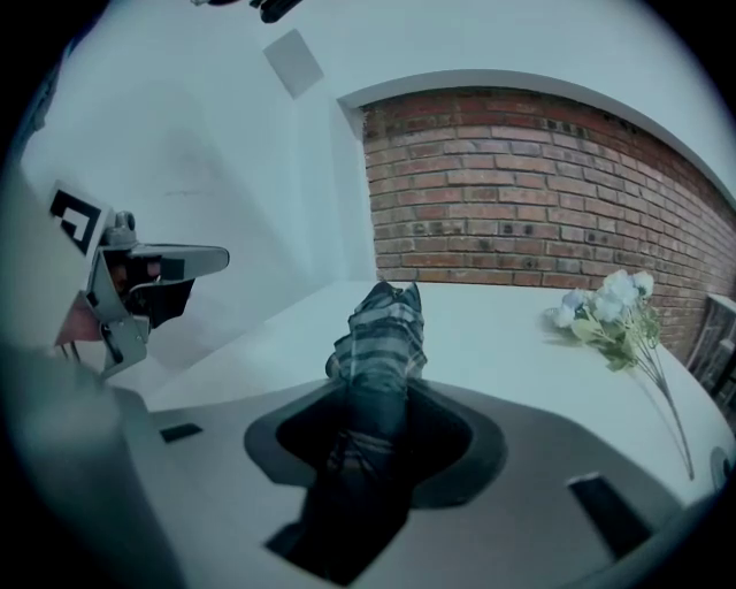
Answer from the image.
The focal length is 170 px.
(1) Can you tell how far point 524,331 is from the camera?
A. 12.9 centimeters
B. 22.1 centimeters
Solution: B.
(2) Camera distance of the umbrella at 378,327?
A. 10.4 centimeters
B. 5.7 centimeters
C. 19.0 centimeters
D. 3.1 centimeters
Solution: A.
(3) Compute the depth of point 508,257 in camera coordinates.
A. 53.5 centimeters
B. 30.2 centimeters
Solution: A.
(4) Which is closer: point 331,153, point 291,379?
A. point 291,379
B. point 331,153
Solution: A.
